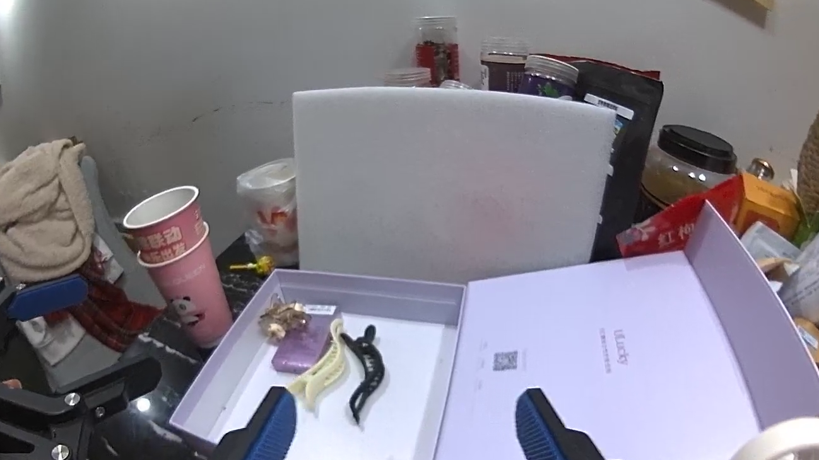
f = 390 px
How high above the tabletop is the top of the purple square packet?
0.020 metres
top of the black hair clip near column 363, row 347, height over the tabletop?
0.024 metres
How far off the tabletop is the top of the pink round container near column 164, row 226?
0.175 metres
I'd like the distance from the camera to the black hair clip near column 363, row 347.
0.379 metres
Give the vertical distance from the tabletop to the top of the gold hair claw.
0.049 metres
